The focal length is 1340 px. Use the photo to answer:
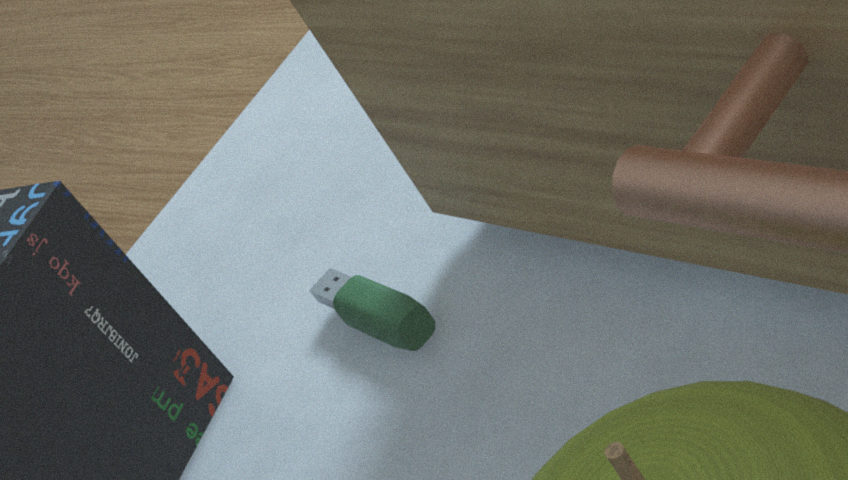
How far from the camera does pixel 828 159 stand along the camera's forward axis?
222 millimetres

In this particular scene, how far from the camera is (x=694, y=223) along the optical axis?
193 millimetres

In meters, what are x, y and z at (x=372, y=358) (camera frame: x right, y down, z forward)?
(-0.012, 0.028, 0.320)

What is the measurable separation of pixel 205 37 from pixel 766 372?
2397mm

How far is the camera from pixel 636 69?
0.771 ft

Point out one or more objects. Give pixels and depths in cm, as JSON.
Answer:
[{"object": "plug", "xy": [376, 309], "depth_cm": 31.3}]

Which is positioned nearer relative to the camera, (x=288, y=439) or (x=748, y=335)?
(x=748, y=335)

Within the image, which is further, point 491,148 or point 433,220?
point 433,220

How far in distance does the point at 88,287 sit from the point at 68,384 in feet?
0.074

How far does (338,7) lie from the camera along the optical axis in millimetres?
282

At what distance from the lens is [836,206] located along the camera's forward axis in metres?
0.173

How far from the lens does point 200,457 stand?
32.5cm

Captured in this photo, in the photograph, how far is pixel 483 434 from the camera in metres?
0.284

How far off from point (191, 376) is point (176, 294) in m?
0.059

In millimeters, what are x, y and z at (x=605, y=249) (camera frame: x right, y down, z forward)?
(42, 2, 307)

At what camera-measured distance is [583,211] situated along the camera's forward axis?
285 mm

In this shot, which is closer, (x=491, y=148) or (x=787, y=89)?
(x=787, y=89)

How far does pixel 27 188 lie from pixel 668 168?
0.547 feet
